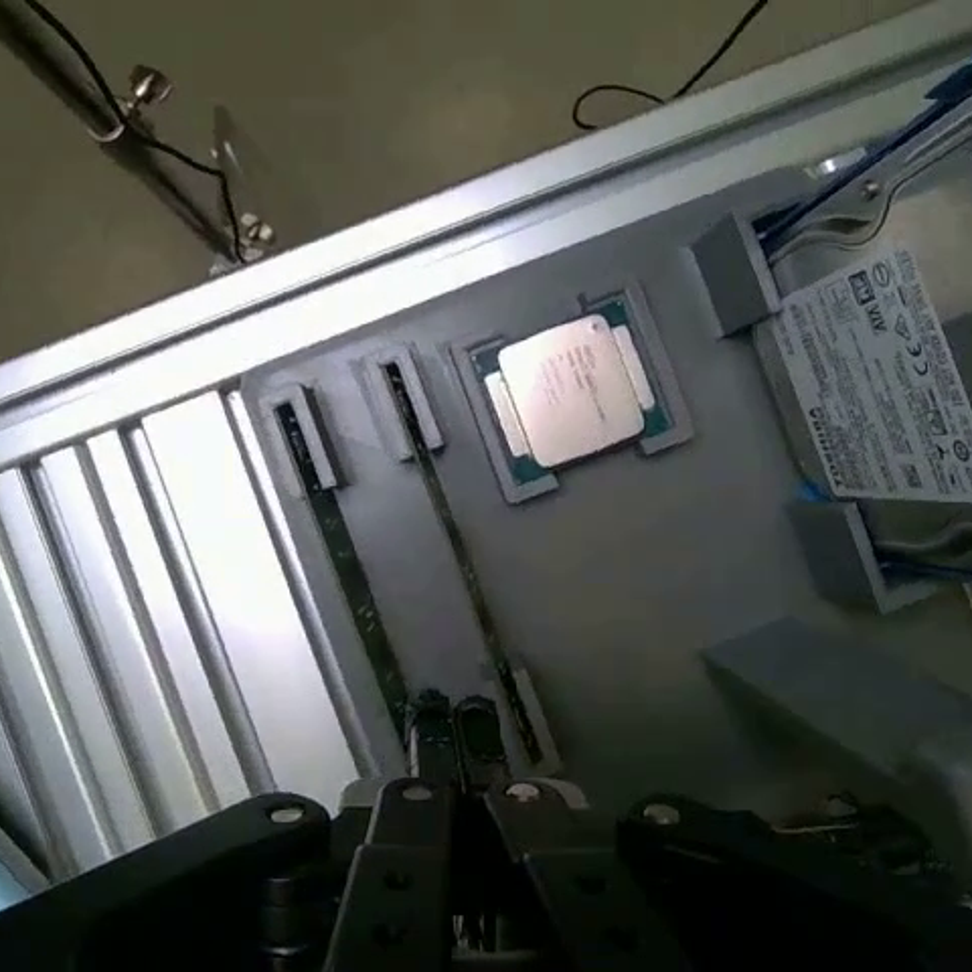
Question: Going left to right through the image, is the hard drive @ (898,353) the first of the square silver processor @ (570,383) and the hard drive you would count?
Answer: no

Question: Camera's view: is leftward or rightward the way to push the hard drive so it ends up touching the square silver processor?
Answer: leftward

